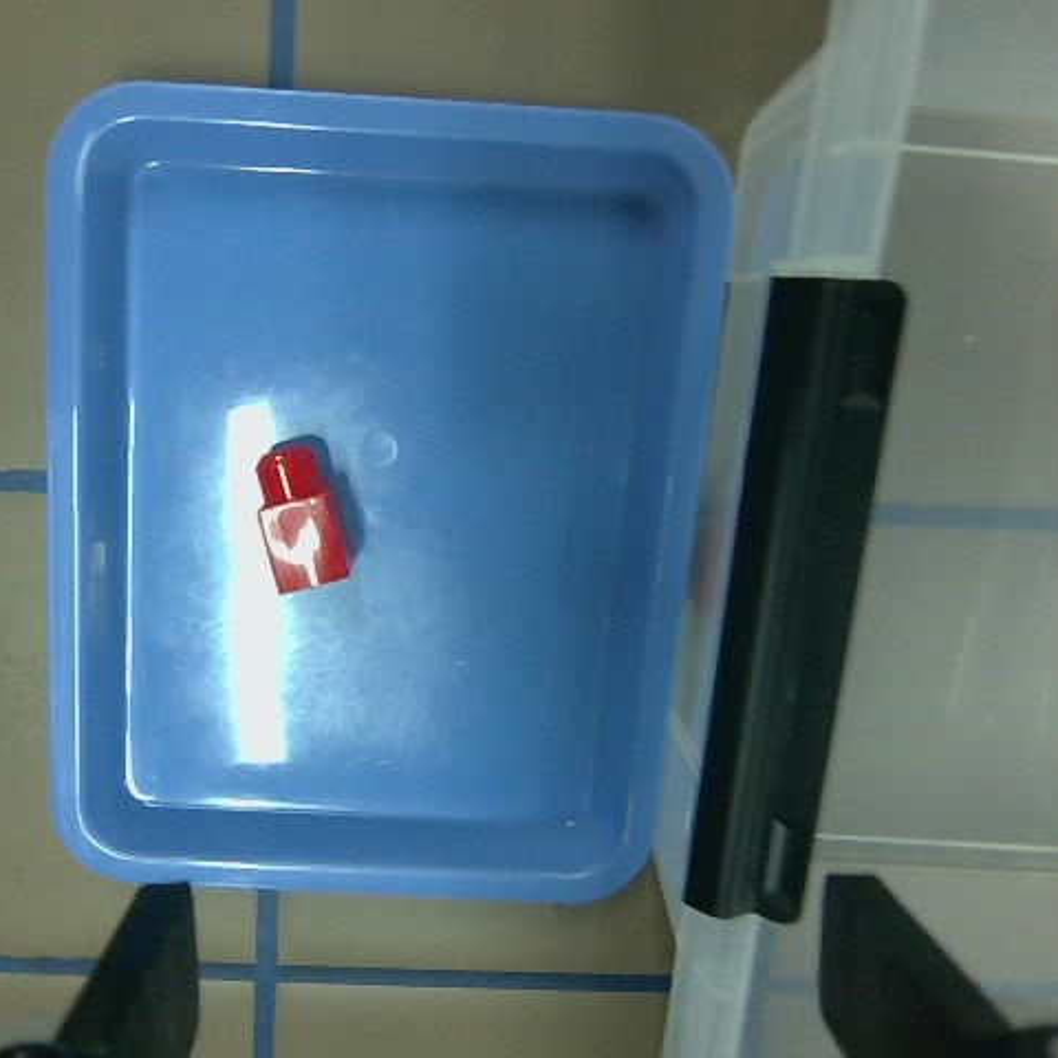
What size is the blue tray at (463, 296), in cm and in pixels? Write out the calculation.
True span ≈ 32.8 cm
Opposite edges: (356, 889), (394, 100)
Span in the image = sqrt((394 - 356)^2 + (889 - 100)^2) = 790 px
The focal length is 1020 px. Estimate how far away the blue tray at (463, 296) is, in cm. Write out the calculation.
Distance = focal length * true span / span in the image = 1020 * 32.8 / 790 = 42.3 cm
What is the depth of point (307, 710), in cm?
46.0
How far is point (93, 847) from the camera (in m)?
0.441
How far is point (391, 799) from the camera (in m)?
0.469
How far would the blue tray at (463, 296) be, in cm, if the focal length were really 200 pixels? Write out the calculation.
Distance = focal length * true span / span in the image = 200 * 32.8 / 790 = 8.3 cm
